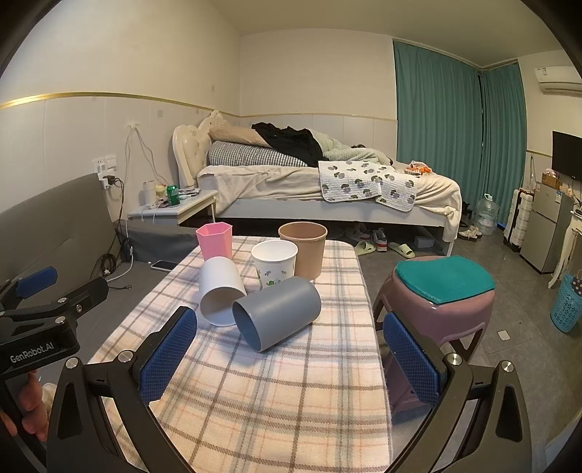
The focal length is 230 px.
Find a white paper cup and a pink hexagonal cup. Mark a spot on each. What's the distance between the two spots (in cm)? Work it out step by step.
White paper cup: at (273, 257), depth ≈ 34.6 cm
Pink hexagonal cup: at (215, 237), depth ≈ 37.9 cm
Offset across the image ≈ 11.1 cm
Depth offset = 37.9 - 34.6 = 3.3 cm
Straight-line distance = √(offset across the image² + depth offset²) = √(11.1² + 3.3²) = 11.6 cm
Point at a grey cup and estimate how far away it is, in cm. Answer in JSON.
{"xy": [271, 314], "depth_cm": 24.7}
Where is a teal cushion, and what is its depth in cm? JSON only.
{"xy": [453, 278], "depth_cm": 46.1}
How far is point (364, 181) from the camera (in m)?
1.36
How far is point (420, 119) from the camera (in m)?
2.35
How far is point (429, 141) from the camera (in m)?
2.46
